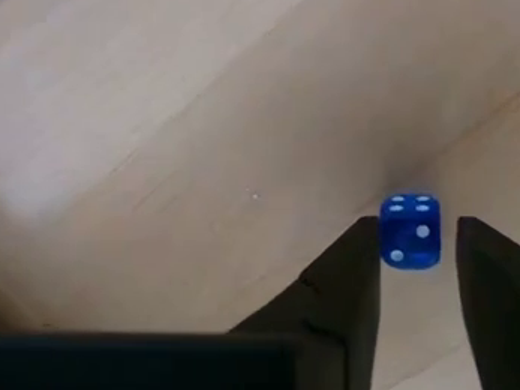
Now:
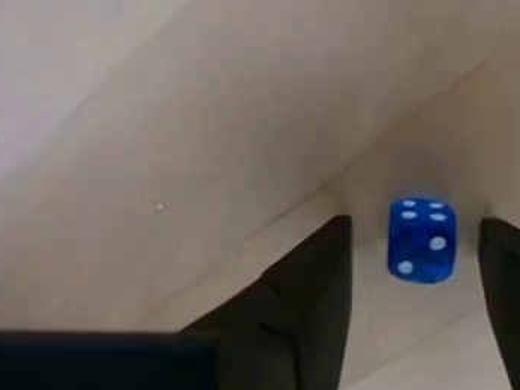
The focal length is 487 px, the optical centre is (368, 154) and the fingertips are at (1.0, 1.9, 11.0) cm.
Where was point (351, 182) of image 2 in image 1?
[429, 180]
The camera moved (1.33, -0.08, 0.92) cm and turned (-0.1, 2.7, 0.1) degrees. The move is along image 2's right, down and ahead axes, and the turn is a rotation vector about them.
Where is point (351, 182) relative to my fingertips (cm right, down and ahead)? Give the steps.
Match in image 1: (429, 180)
Lens distortion: small
Without the rotation = (429, 180) rotated by (0.1, -2.7, -0.1) degrees = (406, 179)
Parallax in x = 406 - 351 = 55 px
Pixels from centre = 406 - 368 = 38 px
Depth = (focal length * move right - pixels from centre * move ahead) / parallax = (487 * 1.33 - 38 * 0.92) / 55 = (647.71 - 34.96) / 55 = 612.75 / 55 = 11.1 cm
Right of the camera = (x - centre x) * depth / focal length = (351 - 368) * 11.1 / 487 = -0.4 cm
Down from the camera = (y - centre y) * depth / focal length = (182 - 154) * 11.1 / 487 = 0.6 cm
Offset = (right, down, depth) - fingertips = (-0.4, 0.6, 11.1) - (1.0, 1.9, 11.0) = (-1.4, -1.3, 0.1) cm
Between the fingers? maybe
